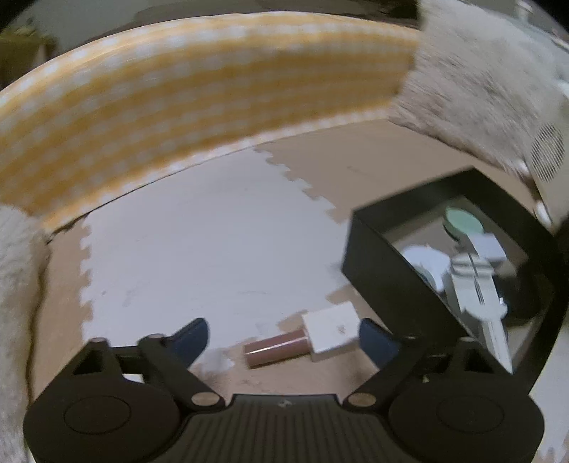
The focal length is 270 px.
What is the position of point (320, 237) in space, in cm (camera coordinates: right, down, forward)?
(3.7, -2.2, 26.1)

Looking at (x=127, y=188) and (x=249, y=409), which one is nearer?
(x=249, y=409)

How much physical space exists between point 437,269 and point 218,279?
0.642 ft

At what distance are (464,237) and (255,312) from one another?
219 millimetres

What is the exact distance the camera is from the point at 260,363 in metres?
0.17

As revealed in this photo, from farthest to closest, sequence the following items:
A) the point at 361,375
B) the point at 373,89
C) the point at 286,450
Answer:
the point at 373,89 > the point at 361,375 > the point at 286,450

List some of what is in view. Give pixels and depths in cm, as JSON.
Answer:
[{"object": "yellow checked cloth", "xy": [199, 96], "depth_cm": 28.6}, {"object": "black box", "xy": [377, 271], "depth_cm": 17.9}, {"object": "lipstick", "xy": [302, 344], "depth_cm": 17.3}]

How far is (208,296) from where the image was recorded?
8.68 inches

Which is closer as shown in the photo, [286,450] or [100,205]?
[286,450]

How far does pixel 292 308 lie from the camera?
0.21 metres

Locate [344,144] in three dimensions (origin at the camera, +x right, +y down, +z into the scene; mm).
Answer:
(100, -189, 399)

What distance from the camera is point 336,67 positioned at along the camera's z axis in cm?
34.1

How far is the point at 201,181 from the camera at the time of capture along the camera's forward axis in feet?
1.10

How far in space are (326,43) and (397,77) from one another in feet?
0.69

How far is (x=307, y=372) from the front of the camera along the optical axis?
17.6 cm

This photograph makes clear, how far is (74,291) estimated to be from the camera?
22.3cm

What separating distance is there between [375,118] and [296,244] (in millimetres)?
401

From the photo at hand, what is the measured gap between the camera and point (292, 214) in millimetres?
285
